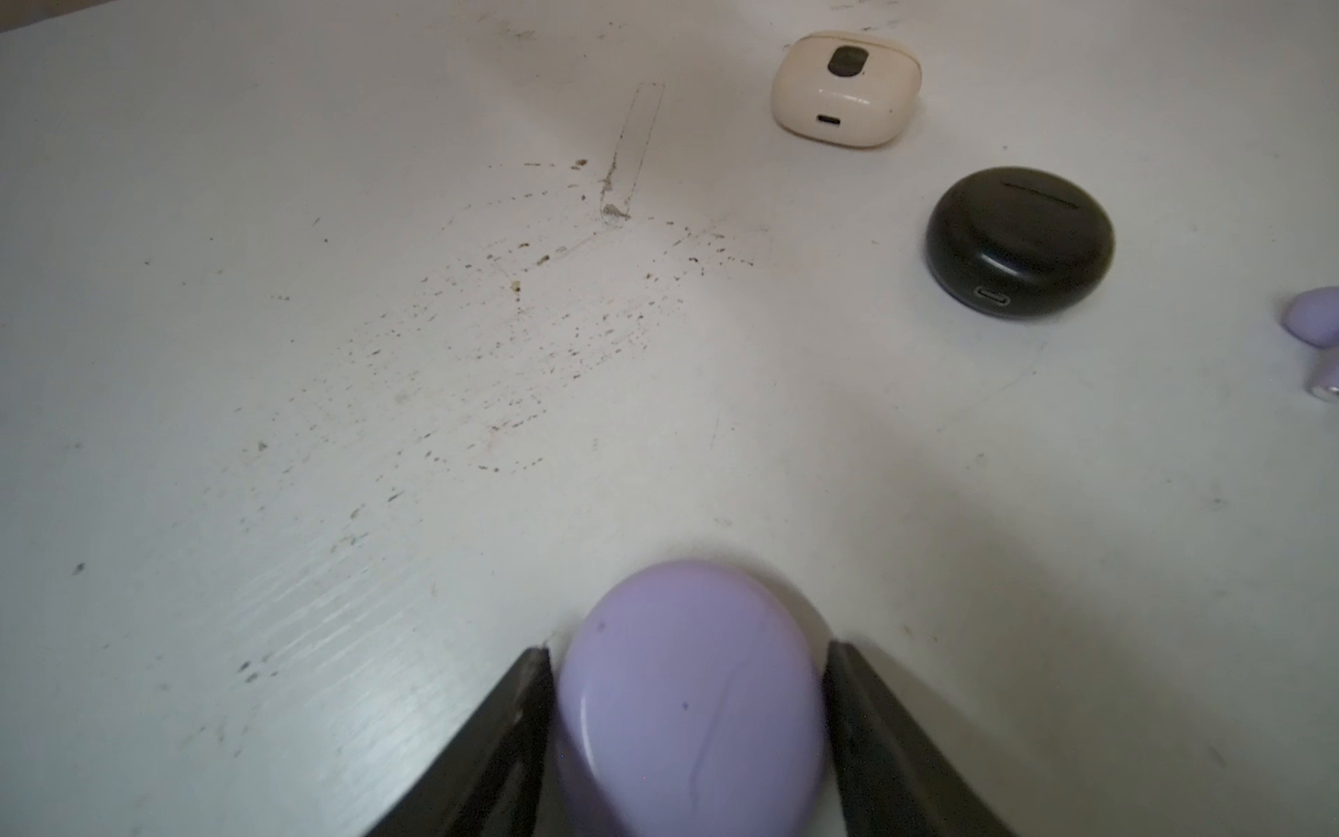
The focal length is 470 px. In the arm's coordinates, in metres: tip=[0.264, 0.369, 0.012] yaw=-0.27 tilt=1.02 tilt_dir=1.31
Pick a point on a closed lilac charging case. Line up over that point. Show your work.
Closed lilac charging case: at (692, 717)
Spot straight below the gripper: (681, 674)
Offset right in the picture ≈ 0.003 m
Offset up in the picture ≈ -0.006 m
Picture right, in the arm's axes = (cos(yaw), sin(yaw)) = (cos(-0.27), sin(-0.27)) = (0.964, -0.267)
Picture up, in the arm's axes = (-sin(yaw), cos(yaw)) = (0.267, 0.964)
Move = offset right * picture right + offset up * picture up = 0.003 * (0.964, -0.267) + (-0.006) * (0.267, 0.964) = (0.001, -0.007) m
Goal = tip + move = (0.264, 0.369) + (0.001, -0.007) = (0.265, 0.362) m
Length of the move = sqrt(0.001^2 + (-0.007)^2) = 0.007 m
Lined up to begin with (within 0.02 m)? 0.007 < 0.02, so yes
